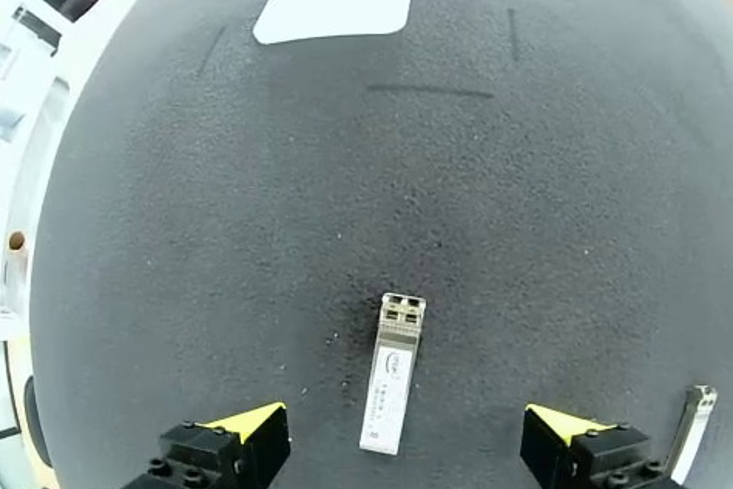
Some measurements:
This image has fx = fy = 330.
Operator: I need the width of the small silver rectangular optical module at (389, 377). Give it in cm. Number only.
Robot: 1.4
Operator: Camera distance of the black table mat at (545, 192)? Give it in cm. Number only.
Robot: 11.4
